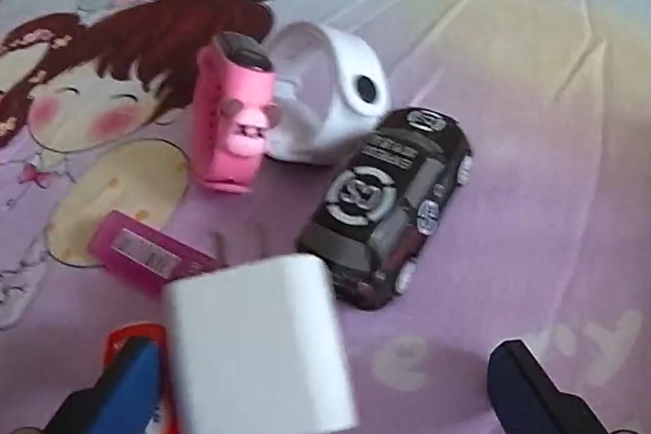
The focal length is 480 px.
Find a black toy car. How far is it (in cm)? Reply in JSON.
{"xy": [391, 202], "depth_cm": 13.0}
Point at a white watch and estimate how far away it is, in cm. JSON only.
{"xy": [334, 97], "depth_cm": 14.2}
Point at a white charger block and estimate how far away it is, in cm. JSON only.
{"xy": [261, 351], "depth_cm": 10.5}
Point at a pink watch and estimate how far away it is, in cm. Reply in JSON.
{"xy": [234, 120], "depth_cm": 14.4}
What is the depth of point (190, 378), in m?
0.11
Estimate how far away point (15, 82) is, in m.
0.26
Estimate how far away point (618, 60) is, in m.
0.18
